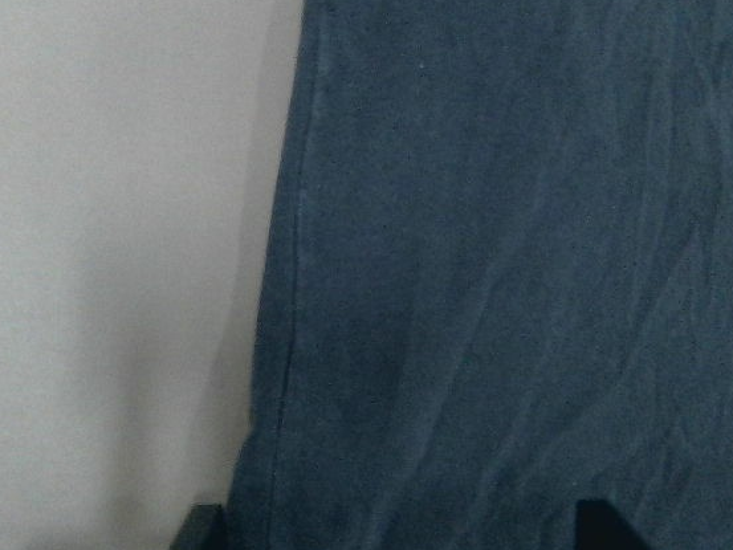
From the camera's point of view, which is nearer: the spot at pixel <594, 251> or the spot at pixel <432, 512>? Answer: In the comparison between the spot at pixel <594, 251> and the spot at pixel <432, 512>, the closer to the camera is the spot at pixel <432, 512>.
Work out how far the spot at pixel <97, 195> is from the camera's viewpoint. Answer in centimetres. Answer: The spot at pixel <97, 195> appears at a camera distance of 16.0 cm.
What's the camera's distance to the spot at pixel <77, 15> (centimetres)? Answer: The spot at pixel <77, 15> lies at roughly 16.2 cm from the camera.
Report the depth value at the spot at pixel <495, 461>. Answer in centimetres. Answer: The camera's distance to the spot at pixel <495, 461> comes out to 19.8 cm.
